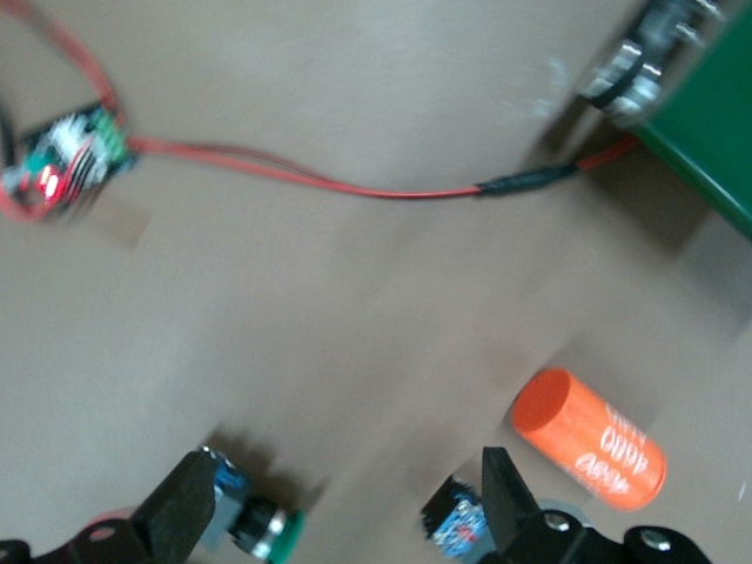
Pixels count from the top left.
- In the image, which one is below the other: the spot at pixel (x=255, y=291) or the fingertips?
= The fingertips.
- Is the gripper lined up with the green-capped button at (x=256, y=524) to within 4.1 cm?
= No.
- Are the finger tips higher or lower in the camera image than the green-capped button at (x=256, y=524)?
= Higher.
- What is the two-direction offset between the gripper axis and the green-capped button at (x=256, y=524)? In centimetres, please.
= 6.0 to the left, then 8.1 down
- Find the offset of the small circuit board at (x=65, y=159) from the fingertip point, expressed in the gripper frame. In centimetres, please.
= 15.0 to the left, then 12.1 up, then 7.6 forward
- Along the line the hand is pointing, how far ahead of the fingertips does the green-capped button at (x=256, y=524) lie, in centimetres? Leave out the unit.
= 8.7
